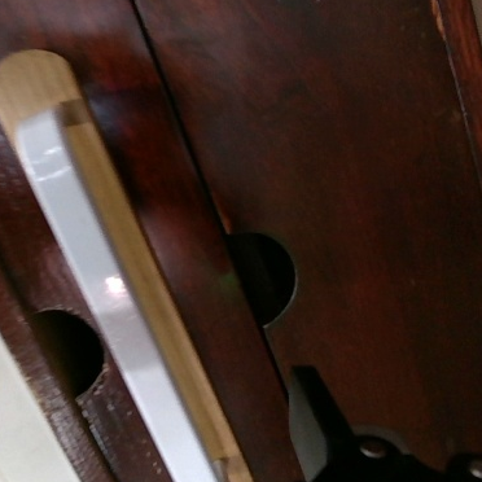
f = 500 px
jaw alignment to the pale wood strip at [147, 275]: 0.2 centimeters right and 1.5 centimeters up
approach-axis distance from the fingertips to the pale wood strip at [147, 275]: 3.0 centimeters
